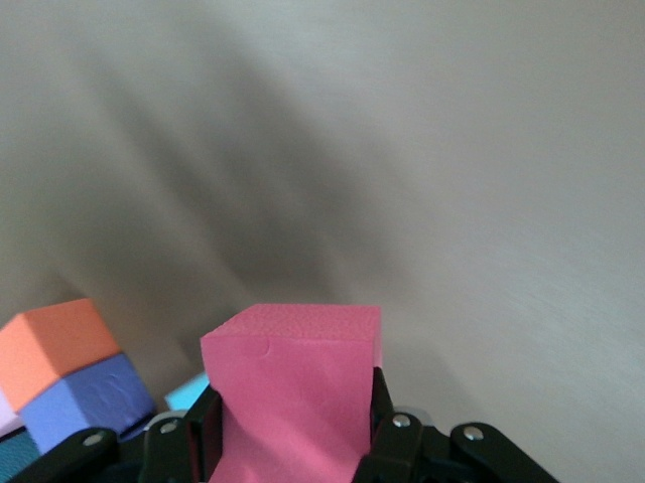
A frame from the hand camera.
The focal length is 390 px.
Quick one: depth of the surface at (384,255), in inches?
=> 11.1 in
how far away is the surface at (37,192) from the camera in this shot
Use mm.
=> 366 mm
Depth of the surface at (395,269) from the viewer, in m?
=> 0.280 m
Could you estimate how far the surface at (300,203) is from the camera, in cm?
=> 29.6 cm
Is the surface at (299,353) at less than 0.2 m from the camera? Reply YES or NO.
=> YES
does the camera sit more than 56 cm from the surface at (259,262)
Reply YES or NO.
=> NO
